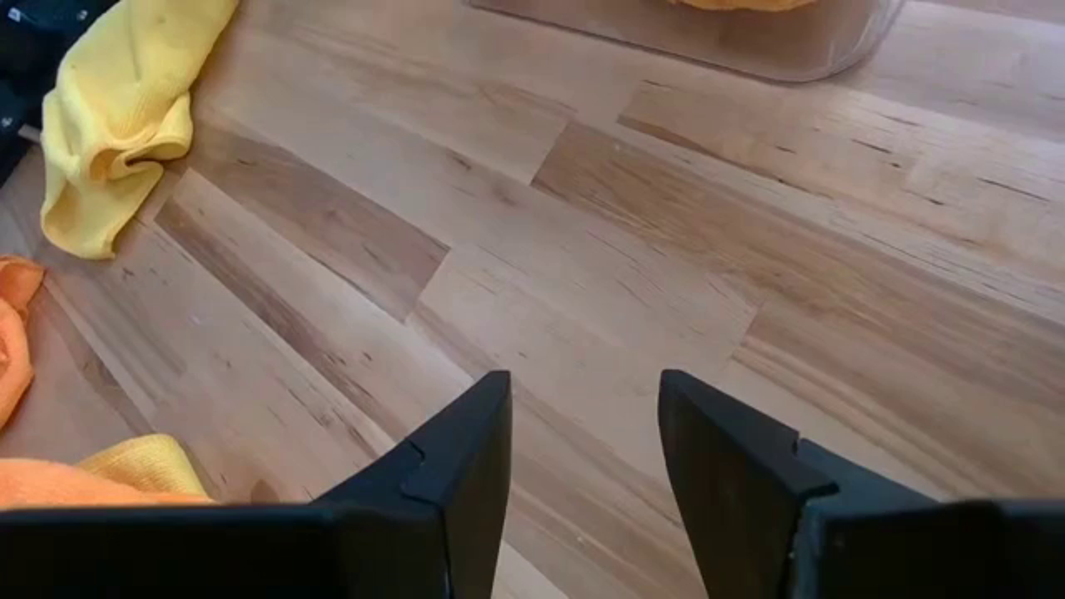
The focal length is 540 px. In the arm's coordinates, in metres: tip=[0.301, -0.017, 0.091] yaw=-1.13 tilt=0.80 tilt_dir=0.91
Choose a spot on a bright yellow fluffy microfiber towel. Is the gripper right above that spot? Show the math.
Bright yellow fluffy microfiber towel: pixel (117, 102)
Going straight down, the gripper lands at: (689, 437)
Error right in the image ≈ -0.360 m
Error up in the image ≈ 0.232 m
Image right, in the arm's axes = (cos(yaw), sin(yaw)) = (cos(-1.13), sin(-1.13)) = (0.427, -0.904)
Image up, in the arm's axes = (-sin(yaw), cos(yaw)) = (0.904, 0.427)
Move = error right × image right + error up × image up = -0.360 × (0.427, -0.904) + 0.232 × (0.904, 0.427) = (0.056, 0.425) m
Goal = tip + move = (0.301, -0.017) + (0.056, 0.425) = (0.357, 0.408) m
Distance to move = √(0.056² + 0.425²) = 0.429 m
Lined up (within 0.02 m)? 0.429 ≥ 0.02, so no
